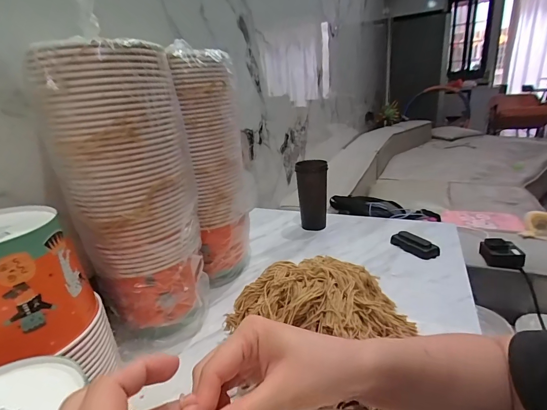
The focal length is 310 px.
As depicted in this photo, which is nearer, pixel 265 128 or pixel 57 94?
pixel 57 94

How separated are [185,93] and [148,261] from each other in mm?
272

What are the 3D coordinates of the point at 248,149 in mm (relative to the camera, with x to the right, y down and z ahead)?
(-79, -176, 995)

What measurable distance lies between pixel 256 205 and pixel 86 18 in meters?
0.712

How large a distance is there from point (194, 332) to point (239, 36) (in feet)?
2.787

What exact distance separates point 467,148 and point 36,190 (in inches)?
110.69

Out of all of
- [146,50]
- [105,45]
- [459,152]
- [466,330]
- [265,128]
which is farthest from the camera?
[459,152]

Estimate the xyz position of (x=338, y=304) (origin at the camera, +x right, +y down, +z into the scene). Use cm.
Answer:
(8.2, 12.5, 39.2)

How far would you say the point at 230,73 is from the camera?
550mm

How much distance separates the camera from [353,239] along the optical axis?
0.767 meters

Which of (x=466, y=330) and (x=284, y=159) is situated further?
(x=284, y=159)

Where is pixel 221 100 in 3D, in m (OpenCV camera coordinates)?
(-0.093, -0.186, 0.556)

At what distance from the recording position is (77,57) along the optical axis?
1.187 ft

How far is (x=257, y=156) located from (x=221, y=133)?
0.479 meters

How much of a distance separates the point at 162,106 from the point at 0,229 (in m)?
0.238

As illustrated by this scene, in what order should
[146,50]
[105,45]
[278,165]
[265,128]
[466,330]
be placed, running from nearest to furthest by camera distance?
[105,45] → [146,50] → [466,330] → [265,128] → [278,165]

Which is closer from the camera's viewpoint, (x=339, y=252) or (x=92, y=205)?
(x=92, y=205)

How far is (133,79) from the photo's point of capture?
0.388 meters

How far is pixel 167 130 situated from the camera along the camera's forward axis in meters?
0.448

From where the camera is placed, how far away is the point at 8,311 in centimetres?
30.1

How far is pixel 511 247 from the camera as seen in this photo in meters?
0.759

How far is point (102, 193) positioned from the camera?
1.368ft

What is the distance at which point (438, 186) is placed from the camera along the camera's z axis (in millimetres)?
1716
